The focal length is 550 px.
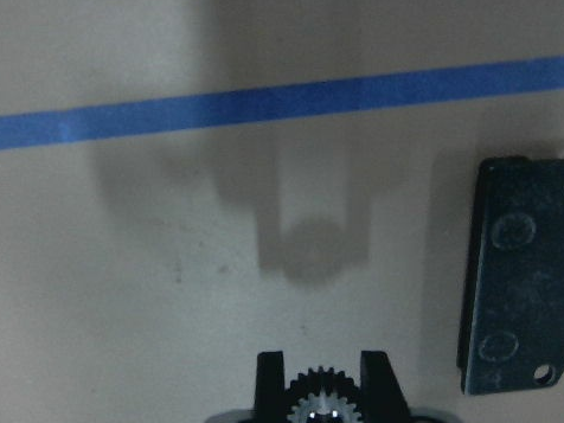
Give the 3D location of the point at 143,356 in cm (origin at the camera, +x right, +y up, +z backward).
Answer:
(-4.8, -5.1, -19.4)

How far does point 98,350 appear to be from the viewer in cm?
19.2

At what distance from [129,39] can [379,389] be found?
4.39 inches

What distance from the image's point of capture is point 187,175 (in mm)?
165

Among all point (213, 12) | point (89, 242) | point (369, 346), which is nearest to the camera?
point (213, 12)

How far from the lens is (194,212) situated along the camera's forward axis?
0.561 feet

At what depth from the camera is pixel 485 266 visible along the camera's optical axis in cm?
17.6

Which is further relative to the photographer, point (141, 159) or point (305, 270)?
point (305, 270)

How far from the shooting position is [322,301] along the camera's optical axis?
18.9 centimetres

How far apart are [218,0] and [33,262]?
100 mm

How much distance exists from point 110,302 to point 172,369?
0.034 m

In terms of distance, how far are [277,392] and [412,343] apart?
0.266 ft

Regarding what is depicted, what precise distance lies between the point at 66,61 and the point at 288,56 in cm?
6.1

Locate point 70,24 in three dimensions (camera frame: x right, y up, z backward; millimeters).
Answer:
(-56, 50, -144)

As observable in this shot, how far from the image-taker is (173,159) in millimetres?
163

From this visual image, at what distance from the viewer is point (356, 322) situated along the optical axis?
19.4cm

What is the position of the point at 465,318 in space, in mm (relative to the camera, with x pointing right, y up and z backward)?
(63, -37, -192)

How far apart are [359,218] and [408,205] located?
0.016m

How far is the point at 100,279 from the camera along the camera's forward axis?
0.179 meters

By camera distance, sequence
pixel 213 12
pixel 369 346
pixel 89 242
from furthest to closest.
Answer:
pixel 369 346
pixel 89 242
pixel 213 12

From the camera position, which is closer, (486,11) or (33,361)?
(486,11)

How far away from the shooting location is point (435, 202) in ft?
0.575

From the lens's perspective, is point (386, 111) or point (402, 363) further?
point (402, 363)
